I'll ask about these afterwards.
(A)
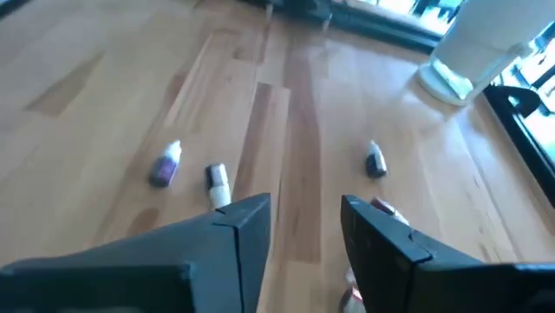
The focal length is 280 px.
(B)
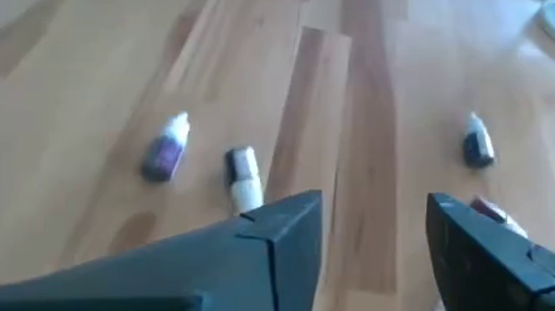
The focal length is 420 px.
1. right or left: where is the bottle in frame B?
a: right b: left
b
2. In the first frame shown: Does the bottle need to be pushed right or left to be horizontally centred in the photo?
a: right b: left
a
